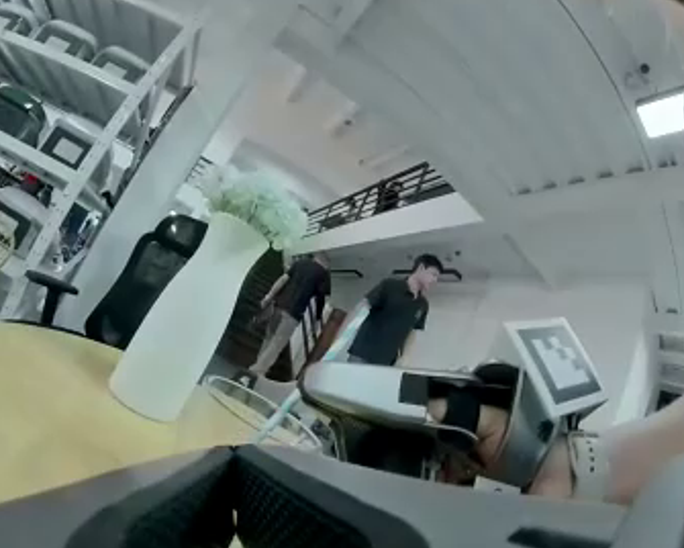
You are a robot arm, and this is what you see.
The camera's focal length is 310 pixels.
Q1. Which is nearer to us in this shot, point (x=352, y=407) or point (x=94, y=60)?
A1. point (x=352, y=407)

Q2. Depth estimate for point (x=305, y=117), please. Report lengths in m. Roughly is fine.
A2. approx. 7.48 m

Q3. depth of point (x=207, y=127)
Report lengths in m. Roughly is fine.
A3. approx. 1.50 m

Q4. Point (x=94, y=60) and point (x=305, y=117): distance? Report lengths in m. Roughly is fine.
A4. approx. 7.15 m

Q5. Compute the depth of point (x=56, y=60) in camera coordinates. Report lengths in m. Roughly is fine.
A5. approx. 0.75 m

